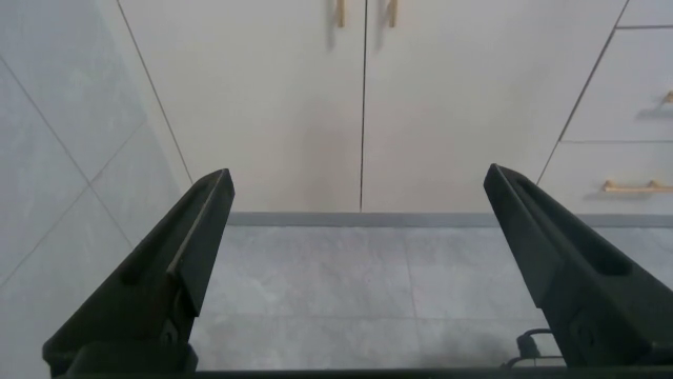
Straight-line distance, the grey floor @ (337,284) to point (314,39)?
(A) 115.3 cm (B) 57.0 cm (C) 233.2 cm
B

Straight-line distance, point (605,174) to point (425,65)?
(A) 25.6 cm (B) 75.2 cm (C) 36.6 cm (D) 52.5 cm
D

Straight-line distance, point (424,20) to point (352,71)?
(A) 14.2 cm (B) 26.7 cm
A

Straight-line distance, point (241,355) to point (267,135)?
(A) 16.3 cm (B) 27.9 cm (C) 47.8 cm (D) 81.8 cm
C

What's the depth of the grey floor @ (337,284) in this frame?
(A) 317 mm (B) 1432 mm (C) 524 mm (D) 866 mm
D

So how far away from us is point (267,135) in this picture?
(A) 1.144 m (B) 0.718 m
B

